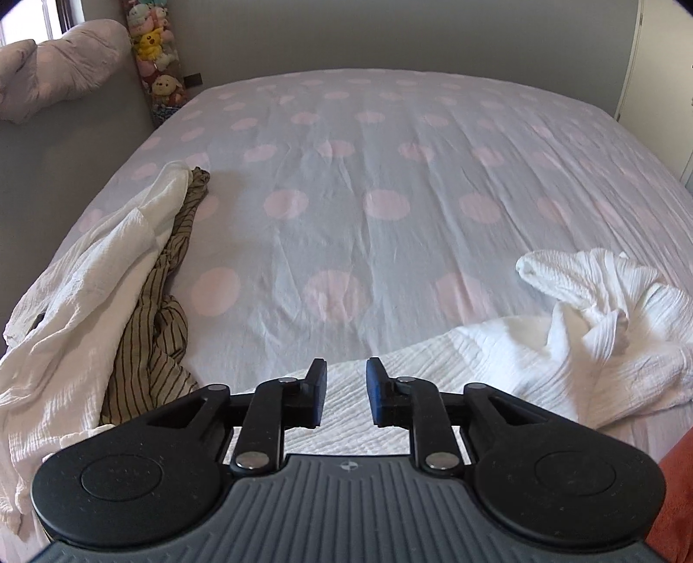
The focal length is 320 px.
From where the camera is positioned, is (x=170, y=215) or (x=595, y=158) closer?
(x=170, y=215)

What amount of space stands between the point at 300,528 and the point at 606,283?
462 mm

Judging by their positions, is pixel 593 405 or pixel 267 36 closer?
pixel 593 405

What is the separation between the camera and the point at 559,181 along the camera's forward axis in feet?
1.734

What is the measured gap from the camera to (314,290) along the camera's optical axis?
38.1 centimetres

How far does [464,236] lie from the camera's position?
43.1 cm

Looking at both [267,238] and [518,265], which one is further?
[267,238]

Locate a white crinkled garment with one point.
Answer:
[563,346]

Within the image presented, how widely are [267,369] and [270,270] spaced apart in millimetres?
136

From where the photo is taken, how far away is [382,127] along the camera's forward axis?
0.646 meters

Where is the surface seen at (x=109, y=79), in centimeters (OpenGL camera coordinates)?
(-123.1, 108.0, -105.1)

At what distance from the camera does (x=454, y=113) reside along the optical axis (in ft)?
2.354

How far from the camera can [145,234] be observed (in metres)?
0.373

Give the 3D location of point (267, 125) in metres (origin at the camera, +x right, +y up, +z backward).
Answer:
(-0.192, 0.388, -0.685)

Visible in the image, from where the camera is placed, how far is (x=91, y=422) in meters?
0.234

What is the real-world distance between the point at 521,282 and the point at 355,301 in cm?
21.7

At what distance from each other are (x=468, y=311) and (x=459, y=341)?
0.056 metres

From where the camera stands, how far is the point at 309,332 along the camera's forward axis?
0.347m
